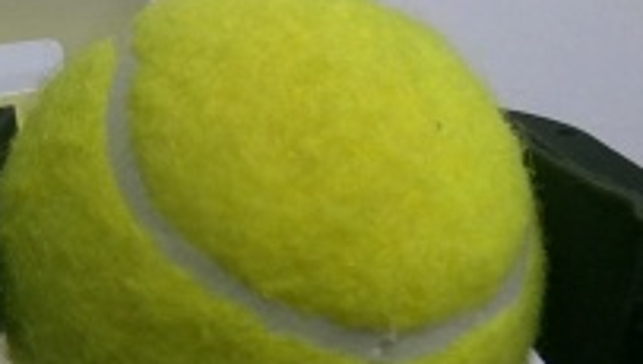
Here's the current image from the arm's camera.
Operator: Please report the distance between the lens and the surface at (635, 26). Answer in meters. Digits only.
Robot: 0.486
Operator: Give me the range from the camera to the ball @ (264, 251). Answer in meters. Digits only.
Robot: 0.054
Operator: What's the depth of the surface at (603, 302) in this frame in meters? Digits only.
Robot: 0.085
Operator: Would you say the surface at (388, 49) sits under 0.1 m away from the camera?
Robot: Yes
